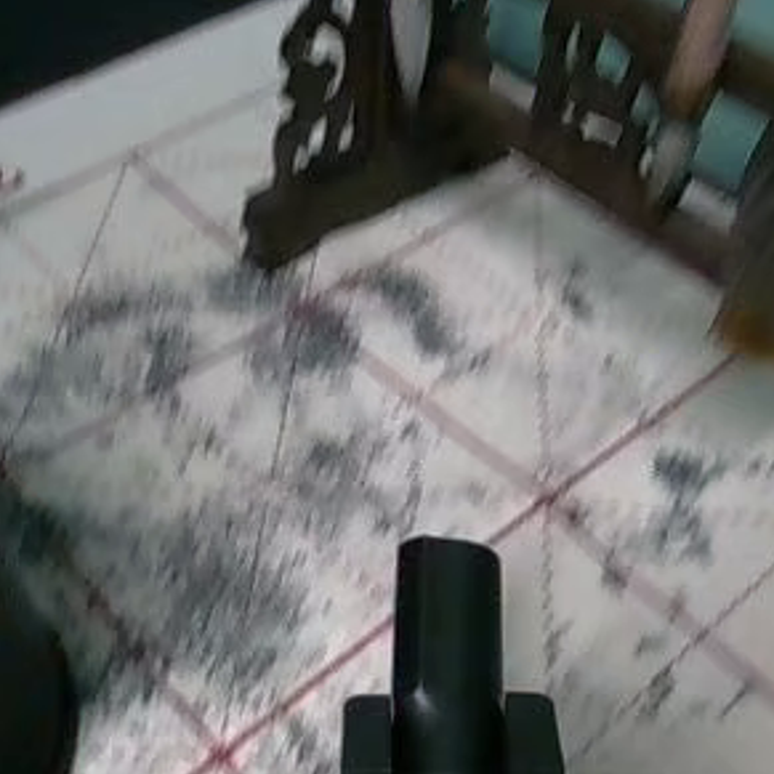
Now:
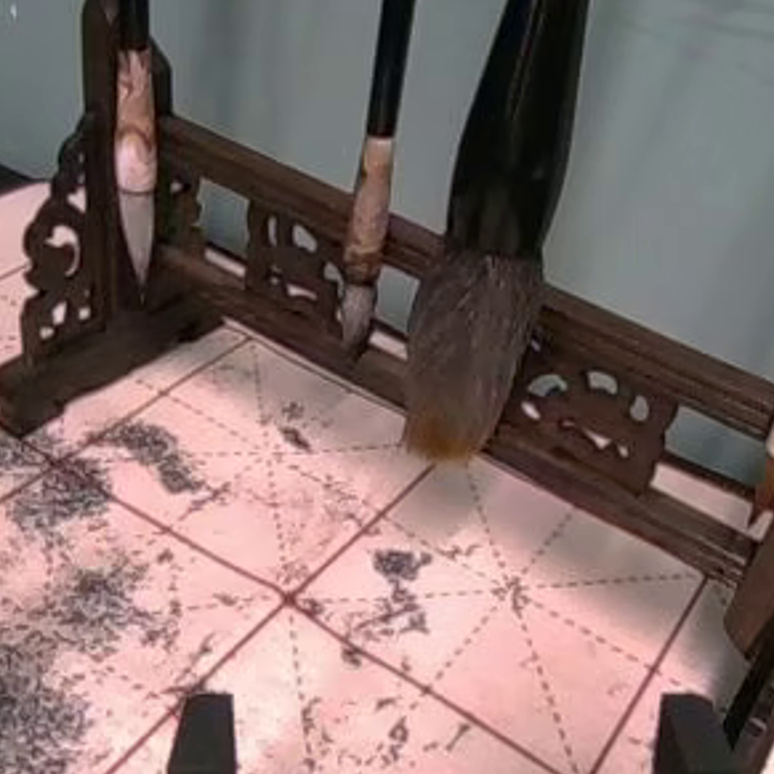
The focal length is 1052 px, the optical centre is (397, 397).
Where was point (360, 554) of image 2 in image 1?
[639, 454]
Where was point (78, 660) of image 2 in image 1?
[301, 540]
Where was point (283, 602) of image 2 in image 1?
[539, 502]
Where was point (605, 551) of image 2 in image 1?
out of view
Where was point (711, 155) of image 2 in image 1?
out of view
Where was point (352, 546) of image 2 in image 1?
[630, 443]
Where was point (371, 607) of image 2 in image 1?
[644, 522]
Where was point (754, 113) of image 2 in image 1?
out of view
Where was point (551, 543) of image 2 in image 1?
out of view
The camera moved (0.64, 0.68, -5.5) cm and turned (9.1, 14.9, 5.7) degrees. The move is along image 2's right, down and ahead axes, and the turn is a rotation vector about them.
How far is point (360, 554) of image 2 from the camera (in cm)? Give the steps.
In image 1: (639, 454)
Lens distortion: small
Corrected for the turn = (639, 454) rotated by (-9.1, -14.9, -5.7) degrees = (376, 611)
Parallax in y = 611 - 554 = 57 px
Pixels from centre = 611 - 397 = 214 px
Depth = (focal length * move down - pixels from centre * move ahead) / parallax = (1052 * 0.68 - 214 * (-5.5)) / 57 = (715.36 - (-1177)) / 57 = 1892.36 / 57 = 33.2 cm
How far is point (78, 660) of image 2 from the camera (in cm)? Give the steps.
In image 1: (301, 540)
Lens distortion: small
Corrected for the turn = (301, 540) rotated by (-9.1, -14.9, -5.7) degrees = (28, 755)
Parallax in y = 755 - 660 = 95 px
Pixels from centre = 755 - 397 = 358 px
Depth = (focal length * move down - pixels from centre * move ahead) / parallax = (1052 * 0.68 - 358 * (-5.5)) / 95 = (715.36 - (-1969)) / 95 = 2684.36 / 95 = 28.3 cm
